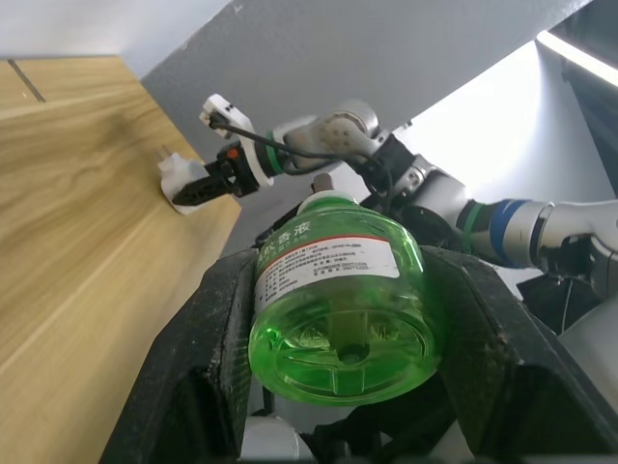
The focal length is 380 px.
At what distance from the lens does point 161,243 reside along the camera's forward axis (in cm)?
40.8

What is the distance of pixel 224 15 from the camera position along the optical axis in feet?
2.358

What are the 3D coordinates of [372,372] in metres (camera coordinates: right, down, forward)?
(0.015, 0.031, 0.080)

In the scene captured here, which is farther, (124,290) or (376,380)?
(124,290)

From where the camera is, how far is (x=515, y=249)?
34.0cm

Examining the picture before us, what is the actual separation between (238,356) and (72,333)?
0.251 metres

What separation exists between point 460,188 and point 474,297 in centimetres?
35.3

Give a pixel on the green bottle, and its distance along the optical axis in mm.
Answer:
(338, 301), 68 mm

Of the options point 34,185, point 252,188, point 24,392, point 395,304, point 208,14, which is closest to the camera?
point 395,304

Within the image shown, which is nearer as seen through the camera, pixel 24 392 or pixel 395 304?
pixel 395 304

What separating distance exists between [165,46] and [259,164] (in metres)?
0.403

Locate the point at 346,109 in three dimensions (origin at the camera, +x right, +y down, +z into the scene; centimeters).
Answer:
(4.3, -11.9, 38.5)

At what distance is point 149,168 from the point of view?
47.0 cm

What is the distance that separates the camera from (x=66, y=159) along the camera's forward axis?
0.359 m

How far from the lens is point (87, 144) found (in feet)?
1.302

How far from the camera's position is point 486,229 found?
361 mm

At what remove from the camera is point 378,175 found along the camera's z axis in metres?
0.404

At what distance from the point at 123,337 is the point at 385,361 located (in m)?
0.278
